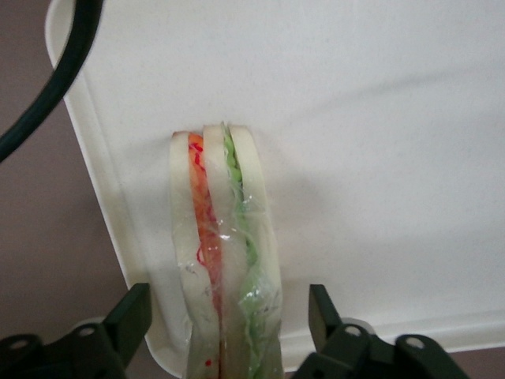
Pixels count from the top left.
[INFO] the sandwich at pixel <224, 261> depth estimate (m): 0.15
[INFO] the sandwich at pixel <224, 261> alignment move from the gripper axis (m; use signs: + is right and down): +0.00, -0.02
